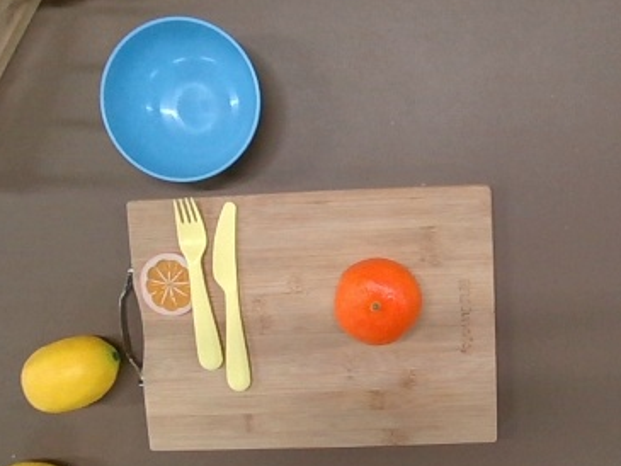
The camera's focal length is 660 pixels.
Q1. Estimate how far from the lens the point at 422,152 is. Measure in inches. Leave out the unit.
A1. 23.2

Q2. How far is the point at 167,339 from me, looking through this camera in inches? Leave out the unit.
A2. 24.7

Q3. the depth at the point at 184,75 in inches? Leave out the unit.
A3. 23.6

